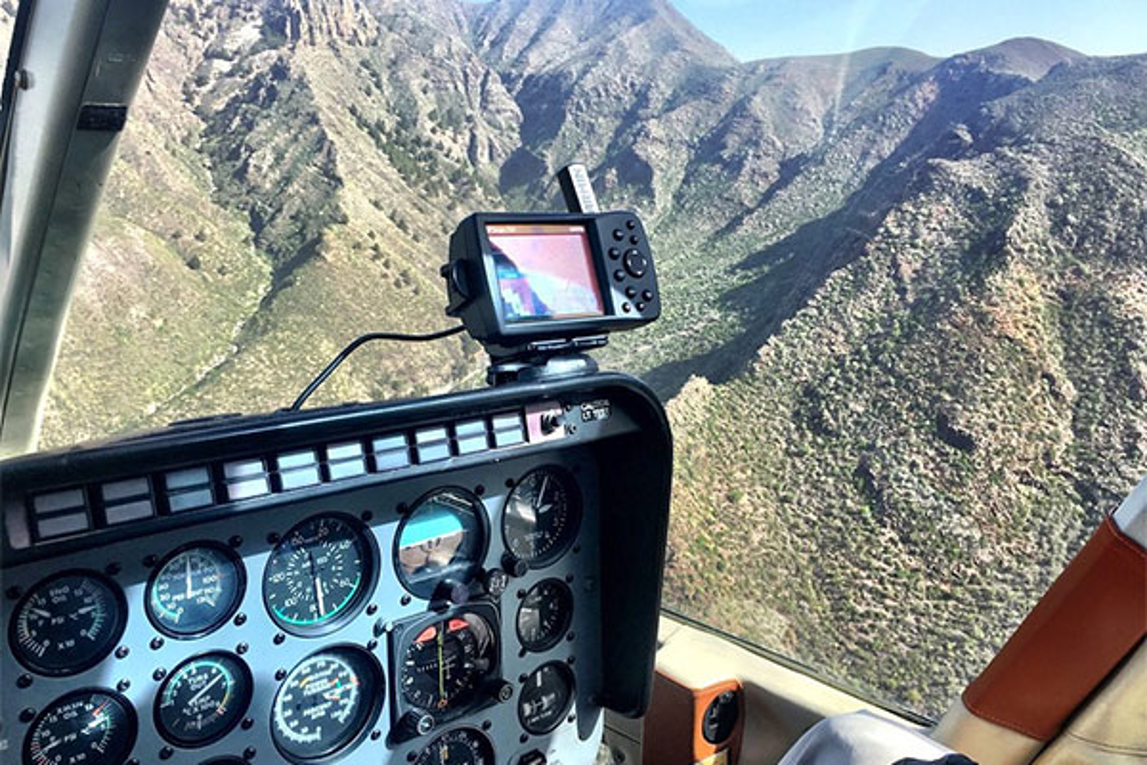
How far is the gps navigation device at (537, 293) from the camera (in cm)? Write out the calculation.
Edge pixels: (440, 273), (657, 273)
True span ≈ 14.5 cm
Span in pixels = 657 - 440 = 217 px
Focal length ≈ 780 px
Distance = focal length * true span / span in pixels = 780 * 14.5 / 217 = 52.1 cm
